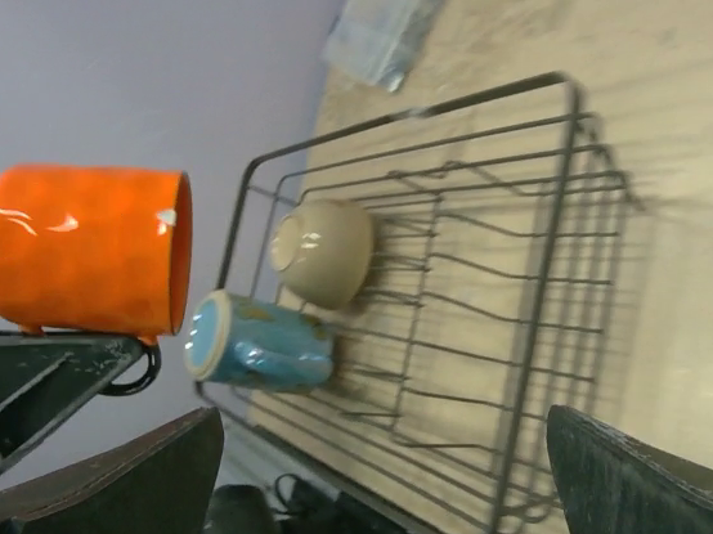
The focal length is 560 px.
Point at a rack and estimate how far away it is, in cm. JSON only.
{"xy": [573, 137], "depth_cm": 27.3}
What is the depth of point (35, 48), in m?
0.579
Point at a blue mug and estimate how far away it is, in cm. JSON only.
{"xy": [259, 342], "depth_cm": 49.7}
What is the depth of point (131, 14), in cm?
62.9
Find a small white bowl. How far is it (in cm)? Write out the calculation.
Location: (322, 252)
Endpoints: (302, 297), (343, 201)
Apparent span = √((343 − 302)² + (297 − 201)²) = 104 px
Physical span ≈ 10.1 cm
Distance from the camera = focal length × physical span / apparent span = 560 × 10.1 / 104 = 54.4 cm
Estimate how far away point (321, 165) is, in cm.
71.0
